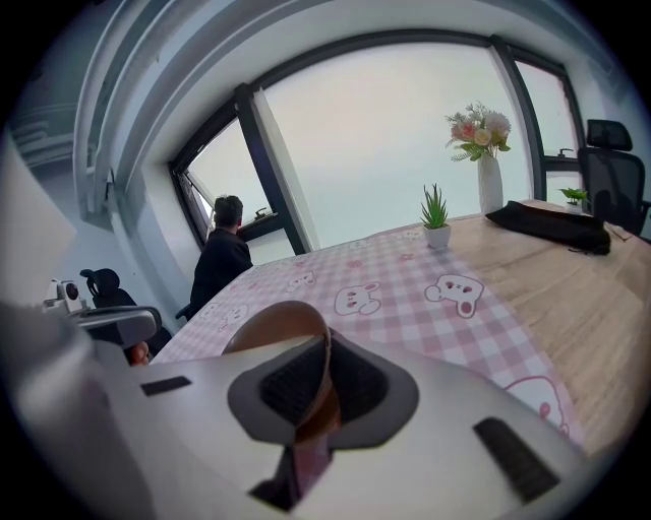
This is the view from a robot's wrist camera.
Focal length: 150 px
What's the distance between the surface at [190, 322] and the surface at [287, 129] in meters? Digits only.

1.054

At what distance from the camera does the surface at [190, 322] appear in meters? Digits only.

0.369

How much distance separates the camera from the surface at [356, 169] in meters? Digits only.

0.769

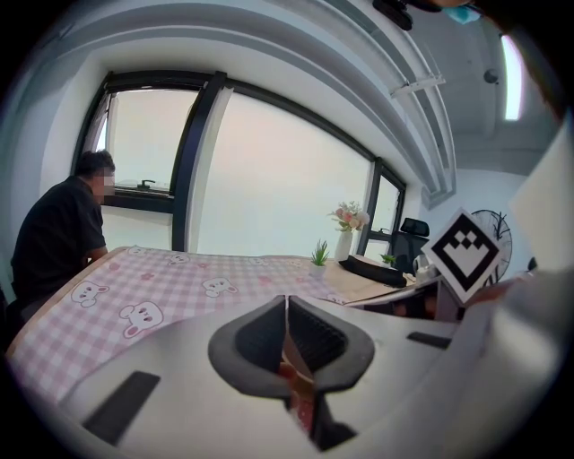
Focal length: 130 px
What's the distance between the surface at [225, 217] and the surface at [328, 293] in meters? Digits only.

0.769

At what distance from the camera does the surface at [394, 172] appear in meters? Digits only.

1.479

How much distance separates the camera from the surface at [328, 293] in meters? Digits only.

0.383

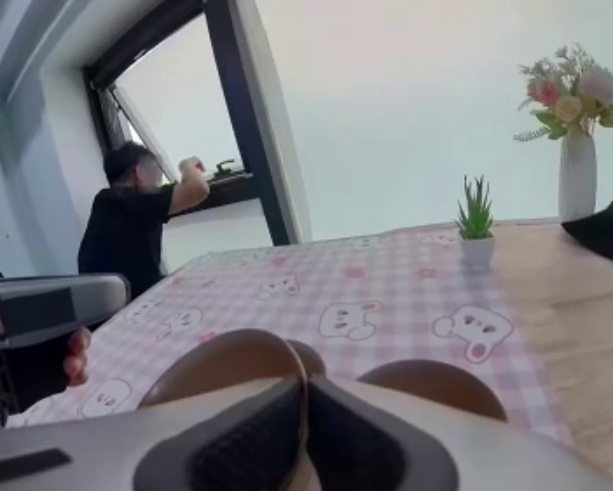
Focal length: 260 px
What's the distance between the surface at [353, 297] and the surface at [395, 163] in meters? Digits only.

0.677

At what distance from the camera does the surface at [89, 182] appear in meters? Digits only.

1.134

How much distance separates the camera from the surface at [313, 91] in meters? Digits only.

0.893

